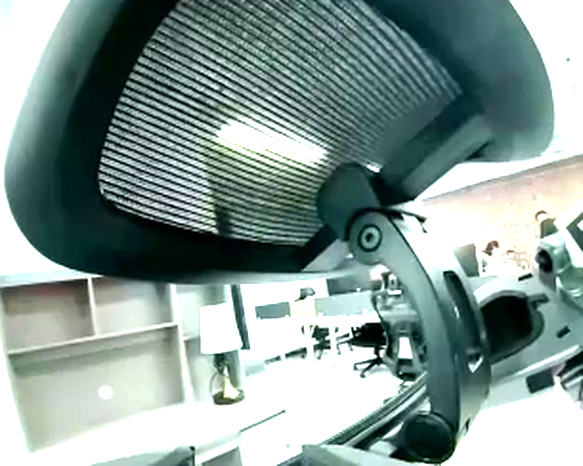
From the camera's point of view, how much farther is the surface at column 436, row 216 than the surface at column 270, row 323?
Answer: The surface at column 436, row 216 is 0.9m farther back.
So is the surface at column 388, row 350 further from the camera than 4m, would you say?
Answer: no
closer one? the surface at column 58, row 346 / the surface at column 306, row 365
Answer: The closer one is the surface at column 58, row 346.
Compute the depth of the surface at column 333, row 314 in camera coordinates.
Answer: Close to 3.3m.
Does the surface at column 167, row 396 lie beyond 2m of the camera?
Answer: no
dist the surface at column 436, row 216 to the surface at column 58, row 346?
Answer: Approximately 5.8m.
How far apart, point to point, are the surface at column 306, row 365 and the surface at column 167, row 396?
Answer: Looks like 3.3m.
